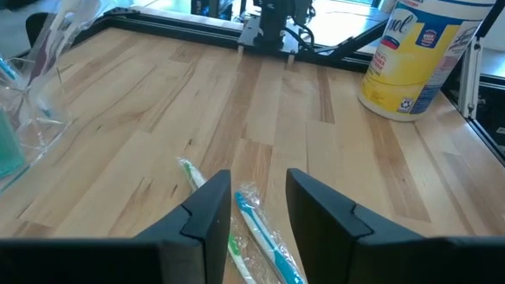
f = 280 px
**How far do you have to raise or lower the gripper, in its own frame, to point straight at the toothbrush seen at 287,271? Tell me briefly.**
A correction of 5 inches down.

**Along the approach direction, how far is the toothbrush seen at 287,271 past the fingertips? Tell me briefly.**
3 inches along the approach axis.

